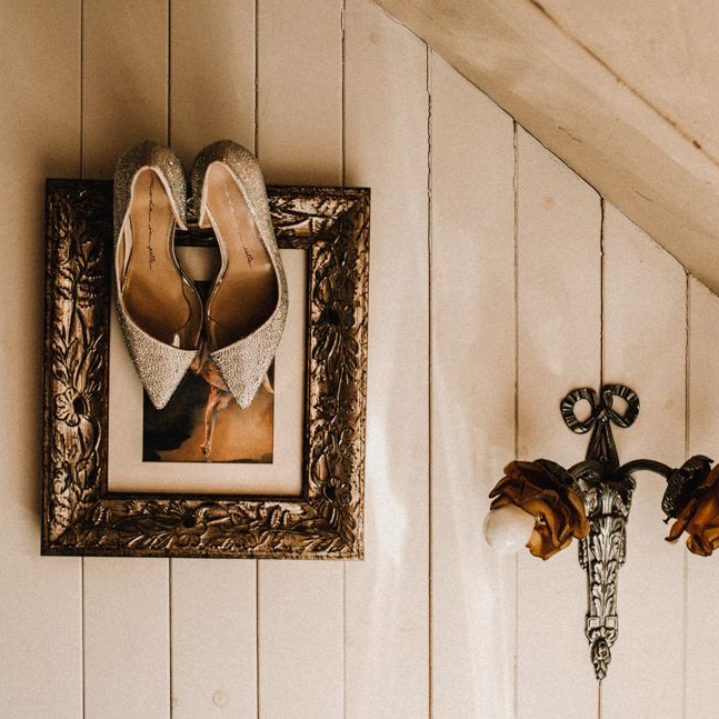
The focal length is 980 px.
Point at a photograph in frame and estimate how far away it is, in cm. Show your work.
Position in the image: (95, 379)
Endpoints: (71, 552), (368, 192)
Size in pixels = √((368 - 71)² + (552 - 192)²) = 467 px
True size ≈ 49.5 cm
Distance = focal length × true size / size in pixels = 980 × 49.5 / 467 = 103.9 cm
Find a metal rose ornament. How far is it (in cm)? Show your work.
Position in the image: (543, 503)
Endpoints: (511, 462), (571, 540)
Size in pixels = √((571 - 511)² + (540 - 462)²) = 98 px
True size ≈ 9.6 cm
Distance = focal length × true size / size in pixels = 980 × 9.6 / 98 = 96.0 cm
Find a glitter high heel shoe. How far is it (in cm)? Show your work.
Position in the image: (155, 270)
Endpoints: (143, 143), (163, 406)
Size in pixels = √((163 - 143)² + (406 - 143)²) = 264 px
True size ≈ 27.2 cm
Distance = focal length × true size / size in pixels = 980 × 27.2 / 264 = 101.0 cm
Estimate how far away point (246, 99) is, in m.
1.055
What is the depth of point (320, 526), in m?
1.048
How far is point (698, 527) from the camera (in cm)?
93.7
